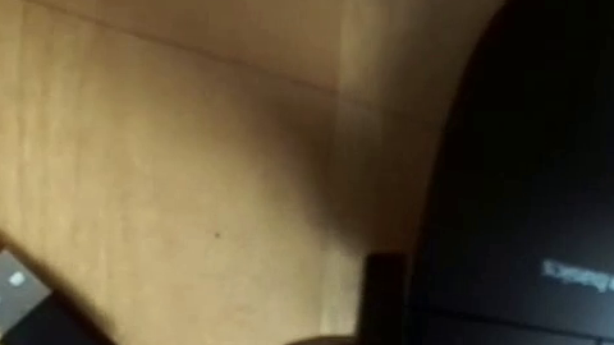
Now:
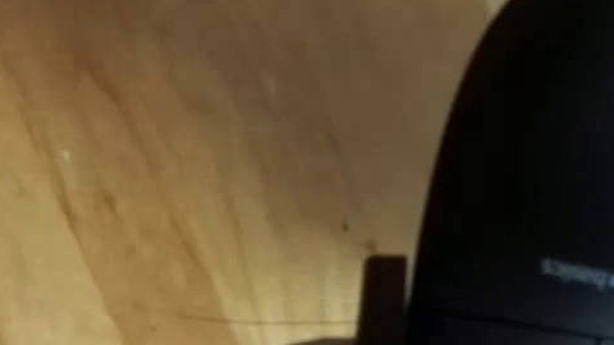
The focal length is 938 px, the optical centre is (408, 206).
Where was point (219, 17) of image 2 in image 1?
out of view
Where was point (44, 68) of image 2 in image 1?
out of view
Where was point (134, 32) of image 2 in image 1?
out of view
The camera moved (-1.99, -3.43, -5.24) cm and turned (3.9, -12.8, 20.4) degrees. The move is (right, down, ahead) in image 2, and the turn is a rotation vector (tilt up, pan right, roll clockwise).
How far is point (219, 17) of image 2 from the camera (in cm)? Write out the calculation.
Match in image 1: out of view, so can't triangulate
Estimated depth: about 21.0 cm
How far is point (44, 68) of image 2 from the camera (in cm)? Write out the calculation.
Match in image 1: out of view, so can't triangulate
Estimated depth: about 21.8 cm
